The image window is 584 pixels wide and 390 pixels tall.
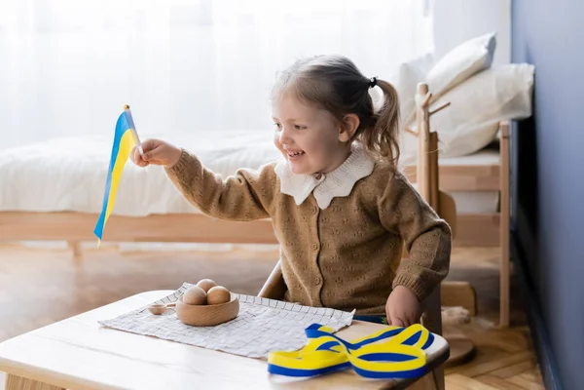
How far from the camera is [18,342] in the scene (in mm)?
976

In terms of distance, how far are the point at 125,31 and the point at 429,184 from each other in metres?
2.08

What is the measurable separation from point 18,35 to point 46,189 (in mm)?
1552

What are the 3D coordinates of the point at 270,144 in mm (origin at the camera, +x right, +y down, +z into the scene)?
(-69, -157, 2523)

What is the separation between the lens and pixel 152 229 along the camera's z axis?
2357 millimetres

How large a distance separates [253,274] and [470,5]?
5.56 ft

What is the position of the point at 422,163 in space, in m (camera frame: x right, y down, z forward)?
(0.32, -0.08, 1.96)

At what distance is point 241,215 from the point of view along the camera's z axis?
1.35 m

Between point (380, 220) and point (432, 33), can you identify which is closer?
point (380, 220)

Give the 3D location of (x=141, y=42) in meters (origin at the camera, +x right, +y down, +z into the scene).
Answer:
(-0.67, -0.68, 3.59)

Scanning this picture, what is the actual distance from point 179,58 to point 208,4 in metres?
0.27

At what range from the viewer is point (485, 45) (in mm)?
2516

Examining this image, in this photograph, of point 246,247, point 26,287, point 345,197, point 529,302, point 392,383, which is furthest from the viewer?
point 246,247

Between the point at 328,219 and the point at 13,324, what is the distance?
1.44m

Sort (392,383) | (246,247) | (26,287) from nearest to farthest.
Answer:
(392,383)
(26,287)
(246,247)

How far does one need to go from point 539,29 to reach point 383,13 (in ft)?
5.10

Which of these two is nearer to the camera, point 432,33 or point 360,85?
point 360,85

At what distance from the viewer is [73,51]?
3641 millimetres

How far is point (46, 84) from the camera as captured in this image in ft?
12.1

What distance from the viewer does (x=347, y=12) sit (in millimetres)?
3500

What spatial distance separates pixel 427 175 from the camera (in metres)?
1.96

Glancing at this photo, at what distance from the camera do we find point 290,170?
1301 mm

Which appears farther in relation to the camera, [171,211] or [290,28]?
[290,28]
